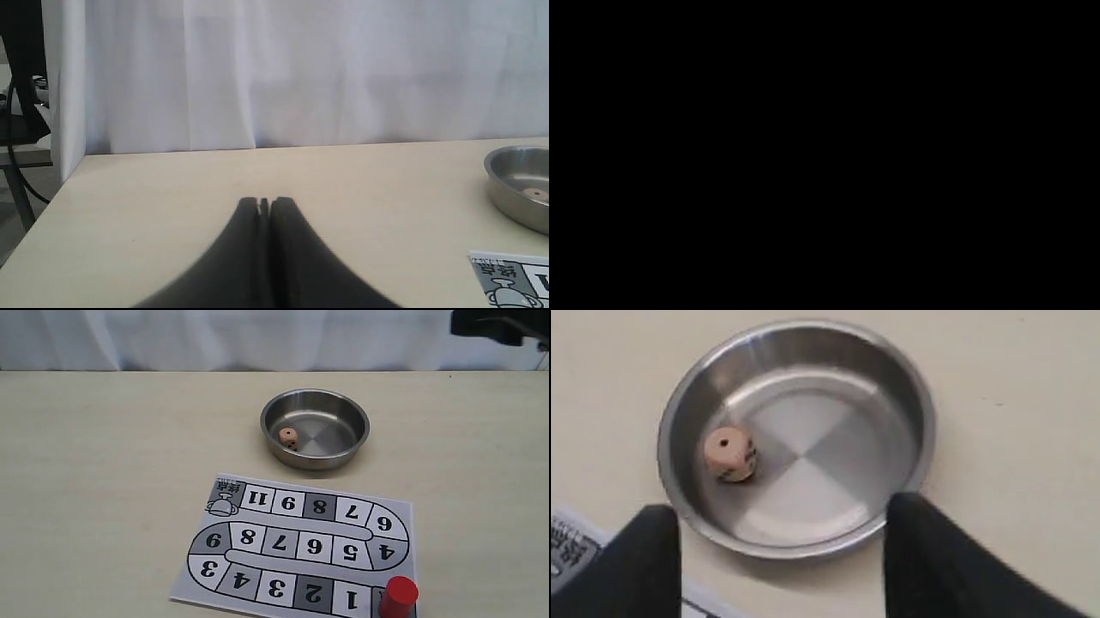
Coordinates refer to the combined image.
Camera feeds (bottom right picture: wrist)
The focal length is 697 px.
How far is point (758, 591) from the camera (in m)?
0.43
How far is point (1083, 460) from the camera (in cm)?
43.6
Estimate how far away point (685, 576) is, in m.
0.45
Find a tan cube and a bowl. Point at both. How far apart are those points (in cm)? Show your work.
Tan cube: pixel (727, 452), depth ~ 45.8 cm
Bowl: pixel (797, 332), depth ~ 49.7 cm
Offset in the image plane ~ 9.5 cm
Depth offset = 49.7 - 45.8 = 3.9 cm
Straight-line distance = sqrt(offset in the image plane**2 + depth offset**2) = sqrt(9.5**2 + 3.9**2) = 10.3 cm
